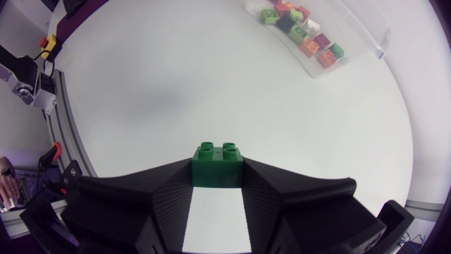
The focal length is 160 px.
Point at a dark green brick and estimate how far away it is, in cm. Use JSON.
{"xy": [218, 167], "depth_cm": 9.2}
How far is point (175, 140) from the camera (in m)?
0.257
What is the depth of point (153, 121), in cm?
26.2
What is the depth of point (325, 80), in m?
0.281
